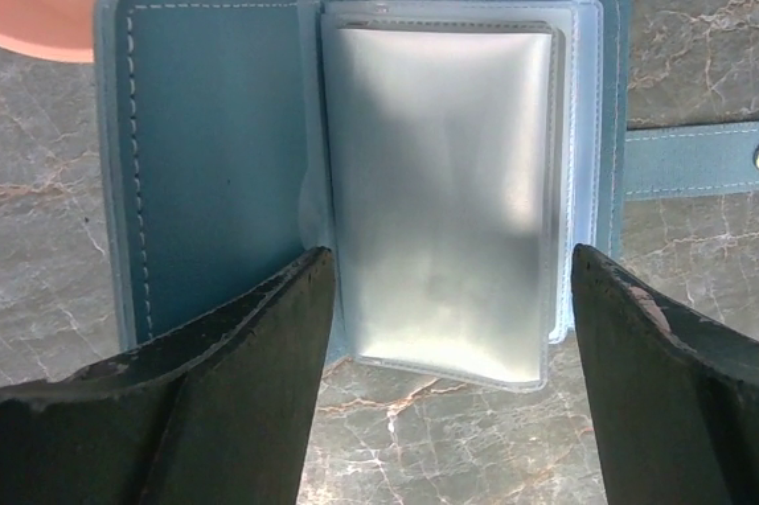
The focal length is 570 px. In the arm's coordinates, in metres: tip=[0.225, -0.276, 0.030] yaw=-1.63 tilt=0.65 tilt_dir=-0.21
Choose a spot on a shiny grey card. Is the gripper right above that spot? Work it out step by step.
Shiny grey card: pixel (442, 89)
Going straight down, the gripper lands at: (449, 260)
Error right in the image: about -0.002 m
Error up in the image: about 0.044 m
Image right, in the arm's axes = (cos(yaw), sin(yaw)) = (cos(-1.63), sin(-1.63)) = (-0.059, -0.998)
Image up, in the arm's axes = (-sin(yaw), cos(yaw)) = (0.998, -0.059)
Move = error right * image right + error up * image up = -0.002 * (-0.059, -0.998) + 0.044 * (0.998, -0.059) = (0.044, -0.001) m
Target = tip + move = (0.225, -0.276) + (0.044, -0.001) = (0.269, -0.277) m
Distance to move = sqrt(0.044^2 + (-0.001)^2) = 0.044 m
Lined up (within 0.02 m)? 0.044 >= 0.02, so no
